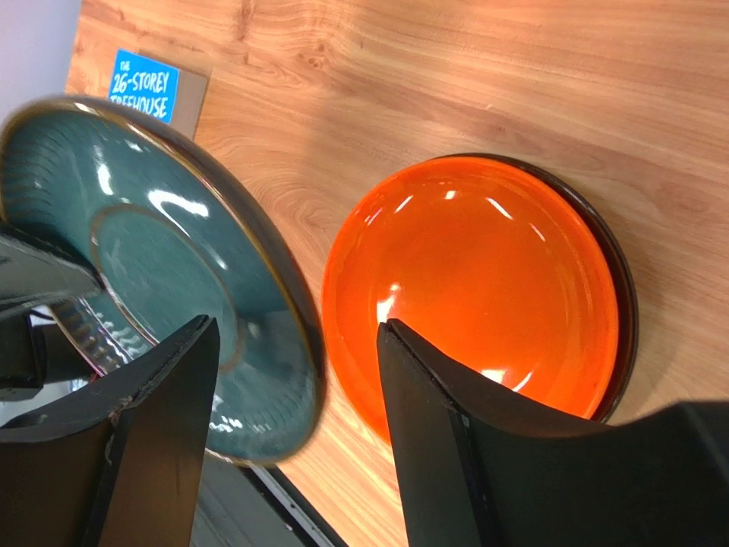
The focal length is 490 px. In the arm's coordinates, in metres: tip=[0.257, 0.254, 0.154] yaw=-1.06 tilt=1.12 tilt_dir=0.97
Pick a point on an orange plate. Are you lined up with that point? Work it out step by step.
Orange plate: pixel (466, 257)
Going straight down, the gripper lands at: (294, 328)
Error right in the image ≈ 0.001 m
Error up in the image ≈ 0.029 m
Image right, in the arm's axes = (cos(yaw), sin(yaw)) = (cos(-1.06), sin(-1.06)) = (0.489, -0.872)
Image up, in the arm's axes = (-sin(yaw), cos(yaw)) = (0.872, 0.489)
Move = error right × image right + error up × image up = 0.001 × (0.489, -0.872) + 0.029 × (0.872, 0.489) = (0.026, 0.013) m
New position = tip + move = (0.257, 0.254) + (0.026, 0.013) = (0.283, 0.267) m
Distance to move = √(0.026² + 0.013²) = 0.029 m
Lined up (within 0.02 m)? 0.029 ≥ 0.02, so no
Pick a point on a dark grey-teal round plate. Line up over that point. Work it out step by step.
Dark grey-teal round plate: pixel (112, 188)
Going straight down, the gripper lands at: (294, 328)
Error right in the image ≈ -0.043 m
Error up in the image ≈ 0.044 m
Image right, in the arm's axes = (cos(yaw), sin(yaw)) = (cos(-1.06), sin(-1.06)) = (0.489, -0.872)
Image up, in the arm's axes = (-sin(yaw), cos(yaw)) = (0.872, 0.489)
Move = error right × image right + error up × image up = -0.043 × (0.489, -0.872) + 0.044 × (0.872, 0.489) = (0.017, 0.059) m
New position = tip + move = (0.257, 0.254) + (0.017, 0.059) = (0.274, 0.313) m
Distance to move = √(0.017² + 0.059²) = 0.061 m
Lined up to begin with (within 0.02 m)? 0.061 ≥ 0.02, so no
